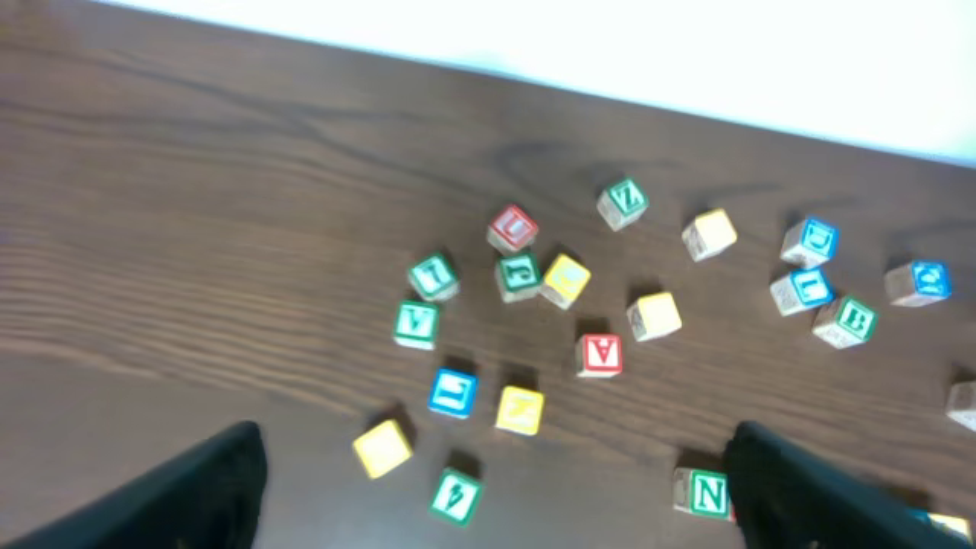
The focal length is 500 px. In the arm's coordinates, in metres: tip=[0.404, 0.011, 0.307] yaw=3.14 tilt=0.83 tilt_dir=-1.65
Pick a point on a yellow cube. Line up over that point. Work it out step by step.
Yellow cube: pixel (382, 447)
Spot straight below the gripper: (452, 462)
Error right in the image ≈ -0.051 m
Error up in the image ≈ 0.010 m
Image right, in the arm's axes = (cos(yaw), sin(yaw)) = (cos(3.14), sin(3.14)) = (-1.000, 0.002)
Image up, in the arm's axes = (-sin(yaw), cos(yaw)) = (-0.002, -1.000)
Move = error right × image right + error up × image up = -0.051 × (-1.000, 0.002) + 0.010 × (-0.002, -1.000) = (0.051, -0.010) m
New position = tip + move = (0.404, 0.011) + (0.051, -0.010) = (0.455, 0.001) m
Length of the move = √(0.051² + (-0.010)²) = 0.052 m
Already lined up (within 0.02 m)? 0.052 ≥ 0.02, so no
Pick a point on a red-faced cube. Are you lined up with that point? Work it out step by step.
Red-faced cube: pixel (598, 345)
Spot straight below the gripper: (452, 462)
Error right in the image ≈ 0.112 m
Error up in the image ≈ 0.088 m
Image right, in the arm's axes = (cos(yaw), sin(yaw)) = (cos(3.14), sin(3.14)) = (-1.000, 0.002)
Image up, in the arm's axes = (-sin(yaw), cos(yaw)) = (-0.002, -1.000)
Move = error right × image right + error up × image up = 0.112 × (-1.000, 0.002) + 0.088 × (-0.002, -1.000) = (-0.112, -0.088) m
New position = tip + move = (0.404, 0.011) + (-0.112, -0.088) = (0.292, -0.077) m
Length of the move = √((-0.112)² + (-0.088)²) = 0.142 m
Lined up (within 0.02 m)? 0.142 ≥ 0.02, so no
